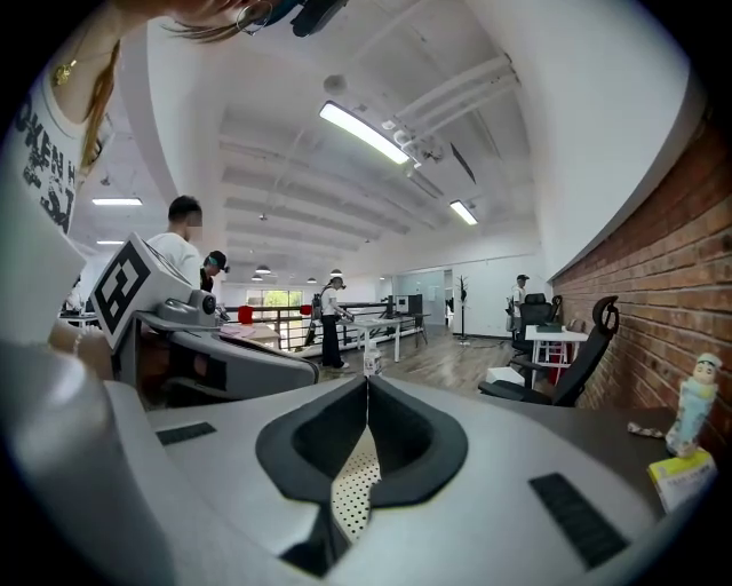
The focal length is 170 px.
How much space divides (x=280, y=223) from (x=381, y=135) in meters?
4.412

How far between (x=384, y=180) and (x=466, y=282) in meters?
3.516

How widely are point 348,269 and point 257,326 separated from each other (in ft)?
14.170

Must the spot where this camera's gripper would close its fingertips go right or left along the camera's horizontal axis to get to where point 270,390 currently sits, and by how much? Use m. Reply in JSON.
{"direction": "left", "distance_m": 0.062}

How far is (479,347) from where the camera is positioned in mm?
3474

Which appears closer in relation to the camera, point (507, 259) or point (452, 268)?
point (507, 259)

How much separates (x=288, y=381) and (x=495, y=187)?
163.04 inches

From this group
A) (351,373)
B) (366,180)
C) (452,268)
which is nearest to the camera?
(351,373)

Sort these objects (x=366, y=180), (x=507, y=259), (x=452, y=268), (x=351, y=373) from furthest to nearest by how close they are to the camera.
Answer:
(x=452, y=268) → (x=507, y=259) → (x=366, y=180) → (x=351, y=373)

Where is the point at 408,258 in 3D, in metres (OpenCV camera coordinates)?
(1.437, -1.186, 5.982)

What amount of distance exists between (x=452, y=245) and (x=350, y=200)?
3.270 m

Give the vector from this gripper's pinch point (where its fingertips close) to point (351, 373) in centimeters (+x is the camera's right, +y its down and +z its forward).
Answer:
(-26.2, 125.7, 246.3)

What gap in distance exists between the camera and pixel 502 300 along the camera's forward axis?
383.5cm

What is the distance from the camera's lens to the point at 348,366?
2.848 meters

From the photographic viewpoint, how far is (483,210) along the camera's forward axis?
356.6 cm

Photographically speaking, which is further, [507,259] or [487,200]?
[507,259]

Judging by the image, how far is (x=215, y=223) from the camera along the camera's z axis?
4.005 metres

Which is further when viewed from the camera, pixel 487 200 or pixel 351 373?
pixel 487 200

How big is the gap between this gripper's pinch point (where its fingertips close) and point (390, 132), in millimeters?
2687

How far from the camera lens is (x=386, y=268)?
6388 mm

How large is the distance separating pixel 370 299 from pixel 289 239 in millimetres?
3375

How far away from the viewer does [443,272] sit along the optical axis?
16.984 feet

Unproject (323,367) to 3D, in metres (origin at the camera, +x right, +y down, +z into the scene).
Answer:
(-0.768, 1.295, 2.708)

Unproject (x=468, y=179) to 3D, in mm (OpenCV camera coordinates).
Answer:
(1433, -1613, 2010)

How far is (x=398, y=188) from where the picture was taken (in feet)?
11.147

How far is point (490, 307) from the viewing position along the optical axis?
4.071 meters

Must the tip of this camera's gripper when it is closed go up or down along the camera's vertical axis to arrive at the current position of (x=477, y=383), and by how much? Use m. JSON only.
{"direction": "down", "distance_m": 1.176}
